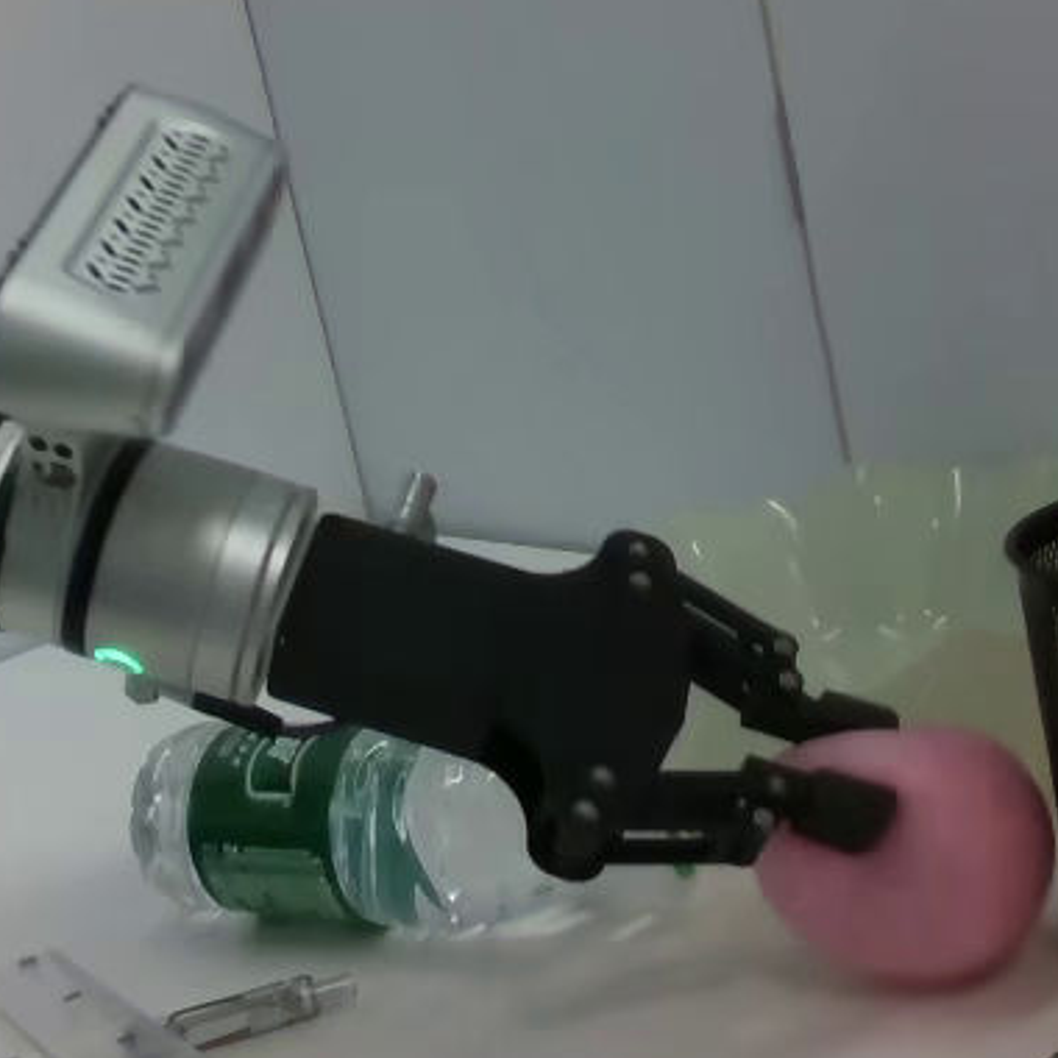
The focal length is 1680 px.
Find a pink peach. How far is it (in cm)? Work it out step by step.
Location: (911, 853)
Opposite edges: (873, 981), (945, 724)
Size in pixels = sqrt((945 - 873)**2 + (981 - 724)**2) = 267 px
Real size ~ 6.6 cm
Depth = focal length * real size / size in pixels = 1680 * 6.6 / 267 = 41.5 cm
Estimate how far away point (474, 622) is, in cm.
38.9
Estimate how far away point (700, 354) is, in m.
0.746
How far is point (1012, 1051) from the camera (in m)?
0.384
